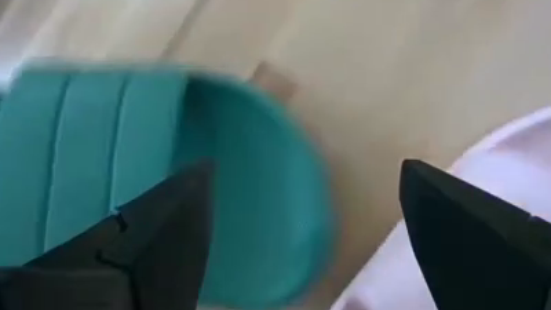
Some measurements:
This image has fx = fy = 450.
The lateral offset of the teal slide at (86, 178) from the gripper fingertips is 7.9 cm to the left.
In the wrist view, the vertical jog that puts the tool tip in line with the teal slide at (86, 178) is 3.0 cm down.
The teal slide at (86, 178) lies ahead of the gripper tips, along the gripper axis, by 5.0 cm.
